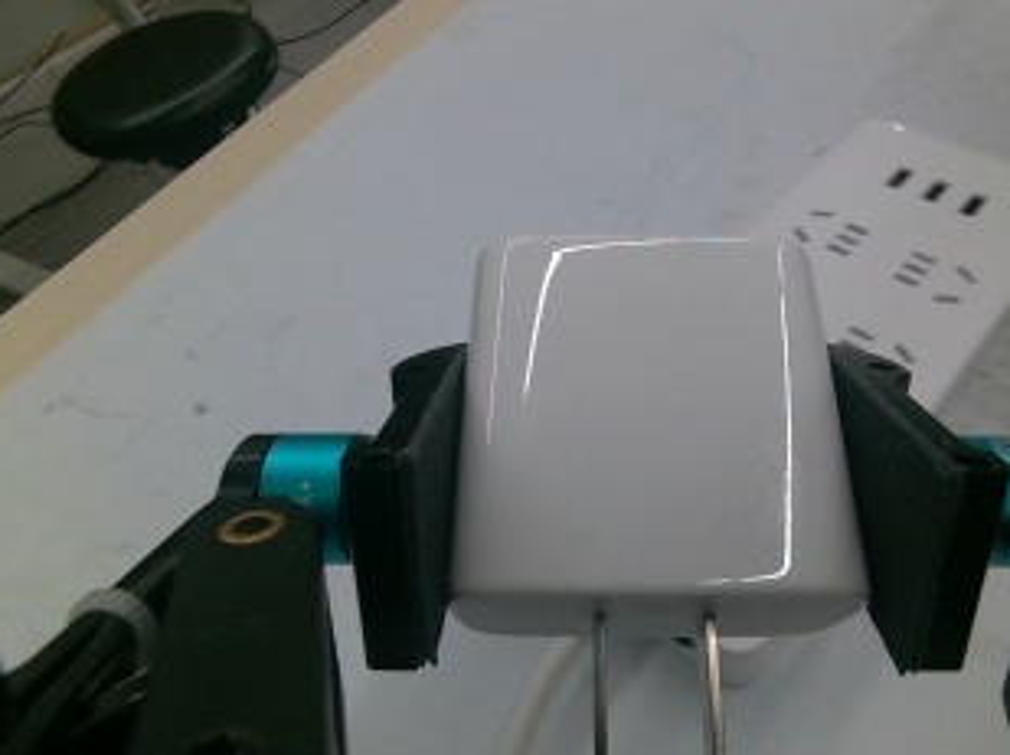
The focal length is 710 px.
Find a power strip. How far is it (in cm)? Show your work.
Position in the image: (926, 223)
Endpoints: (816, 167), (1008, 304)
Span in pixels = √((1008 − 816)² + (304 − 167)²) = 236 px
Physical span ≈ 8.8 cm
Distance from the camera = focal length × physical span ÷ span in pixels = 710 × 8.8 ÷ 236 = 26.5 cm
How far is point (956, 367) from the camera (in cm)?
21.5
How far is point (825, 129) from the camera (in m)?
0.337
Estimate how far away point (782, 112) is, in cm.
34.8
